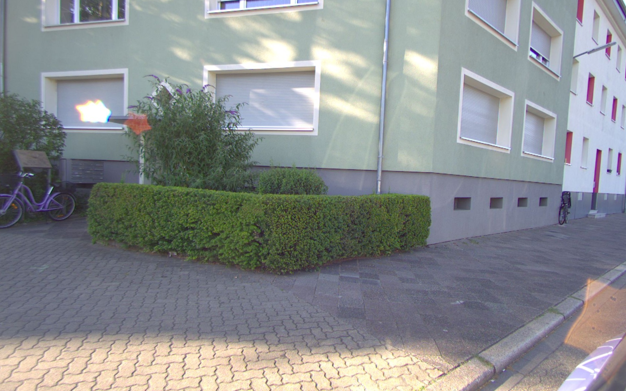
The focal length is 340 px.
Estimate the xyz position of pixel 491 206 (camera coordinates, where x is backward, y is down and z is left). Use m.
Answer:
(-9.64, 0.30, -4.98)

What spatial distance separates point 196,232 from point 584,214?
1944cm

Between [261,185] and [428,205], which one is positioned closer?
[261,185]

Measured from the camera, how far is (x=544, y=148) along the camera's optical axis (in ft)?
42.4

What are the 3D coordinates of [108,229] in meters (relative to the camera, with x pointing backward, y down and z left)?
(-5.64, 0.54, 3.34)

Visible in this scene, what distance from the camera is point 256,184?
6.33 meters

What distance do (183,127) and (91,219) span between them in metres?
2.11

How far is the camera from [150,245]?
5405 mm

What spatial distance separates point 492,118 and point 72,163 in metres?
11.2

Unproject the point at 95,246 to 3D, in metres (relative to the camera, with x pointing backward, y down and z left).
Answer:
(-5.67, 0.81, 3.58)

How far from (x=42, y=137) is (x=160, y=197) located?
18.8 ft

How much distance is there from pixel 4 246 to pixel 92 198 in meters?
1.45

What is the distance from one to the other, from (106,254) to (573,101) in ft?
58.0

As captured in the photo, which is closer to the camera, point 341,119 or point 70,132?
point 341,119

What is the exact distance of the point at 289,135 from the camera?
8.45 meters

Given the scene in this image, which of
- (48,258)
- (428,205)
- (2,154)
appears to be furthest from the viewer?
(2,154)

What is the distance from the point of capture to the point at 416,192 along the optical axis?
24.8 ft

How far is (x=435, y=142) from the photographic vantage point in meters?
7.59

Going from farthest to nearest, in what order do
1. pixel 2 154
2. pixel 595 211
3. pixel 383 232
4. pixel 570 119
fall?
pixel 595 211, pixel 570 119, pixel 2 154, pixel 383 232

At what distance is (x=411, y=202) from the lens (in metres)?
6.87

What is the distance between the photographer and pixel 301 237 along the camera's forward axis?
4.98 metres

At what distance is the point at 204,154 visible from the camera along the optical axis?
6.28 metres

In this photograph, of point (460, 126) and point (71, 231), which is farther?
point (460, 126)
